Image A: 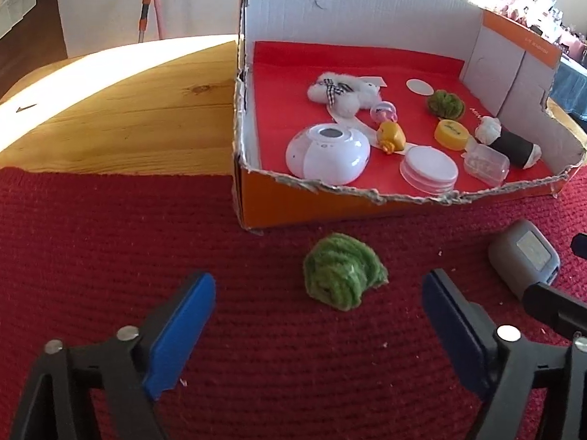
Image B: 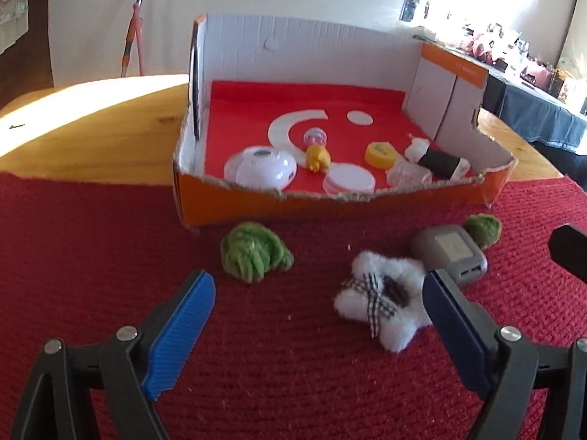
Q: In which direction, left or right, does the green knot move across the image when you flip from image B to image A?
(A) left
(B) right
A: (B)
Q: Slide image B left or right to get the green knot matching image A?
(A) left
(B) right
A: (B)
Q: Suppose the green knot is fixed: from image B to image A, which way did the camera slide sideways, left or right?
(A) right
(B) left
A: (B)
